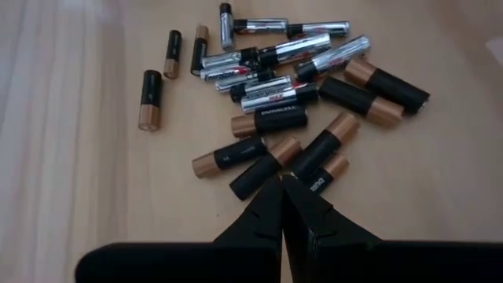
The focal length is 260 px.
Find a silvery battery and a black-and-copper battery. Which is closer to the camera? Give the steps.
Silvery battery: at (247, 26), depth ≈ 19.7 cm
Black-and-copper battery: at (364, 74), depth ≈ 15.5 cm
Compare the depths: 15.5 < 19.7
Closer to the camera: black-and-copper battery
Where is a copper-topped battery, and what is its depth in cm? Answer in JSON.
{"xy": [149, 121], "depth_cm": 18.9}
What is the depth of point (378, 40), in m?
0.170
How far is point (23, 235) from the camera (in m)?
0.198
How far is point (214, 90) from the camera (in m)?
0.193
